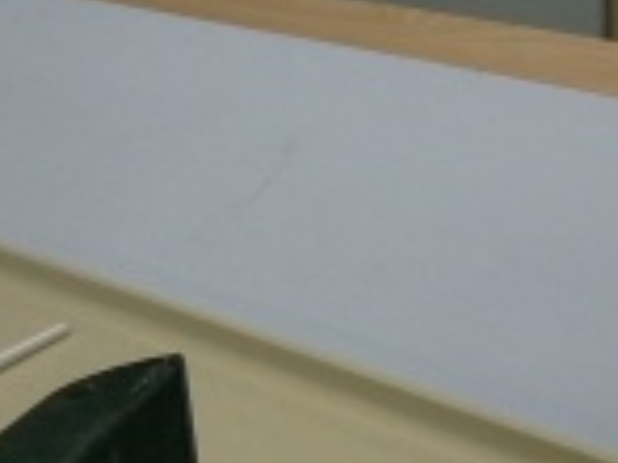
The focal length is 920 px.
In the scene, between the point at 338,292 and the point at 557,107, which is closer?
the point at 338,292

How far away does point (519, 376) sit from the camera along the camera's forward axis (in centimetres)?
29.0

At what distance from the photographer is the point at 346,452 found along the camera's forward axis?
27.9 cm

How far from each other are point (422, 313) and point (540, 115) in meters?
0.144

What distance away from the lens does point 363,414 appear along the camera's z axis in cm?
28.9

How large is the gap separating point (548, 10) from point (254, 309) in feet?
4.225

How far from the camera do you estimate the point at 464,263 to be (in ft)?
1.131

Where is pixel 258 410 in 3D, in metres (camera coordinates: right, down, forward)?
(-0.015, 0.058, 0.302)

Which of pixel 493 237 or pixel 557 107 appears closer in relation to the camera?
pixel 493 237

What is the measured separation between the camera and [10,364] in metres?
0.347

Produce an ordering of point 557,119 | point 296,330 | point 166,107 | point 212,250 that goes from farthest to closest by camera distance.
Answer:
1. point 166,107
2. point 557,119
3. point 212,250
4. point 296,330

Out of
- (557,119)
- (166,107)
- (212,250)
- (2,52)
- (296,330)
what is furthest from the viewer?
(2,52)

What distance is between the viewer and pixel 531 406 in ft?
0.916

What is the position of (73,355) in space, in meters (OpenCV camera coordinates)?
(-0.079, 0.044, 0.345)

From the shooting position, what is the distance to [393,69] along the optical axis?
48.2 centimetres

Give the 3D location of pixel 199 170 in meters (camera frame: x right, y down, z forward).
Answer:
(-0.045, -0.026, 0.434)

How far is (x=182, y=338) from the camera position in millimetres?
335

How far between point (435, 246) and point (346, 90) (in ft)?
0.465

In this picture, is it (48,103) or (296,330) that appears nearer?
(296,330)

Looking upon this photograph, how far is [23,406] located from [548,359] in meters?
0.175

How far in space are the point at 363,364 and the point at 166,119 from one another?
21.1 centimetres

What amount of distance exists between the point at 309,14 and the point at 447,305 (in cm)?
31.7

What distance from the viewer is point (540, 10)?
4.951 feet
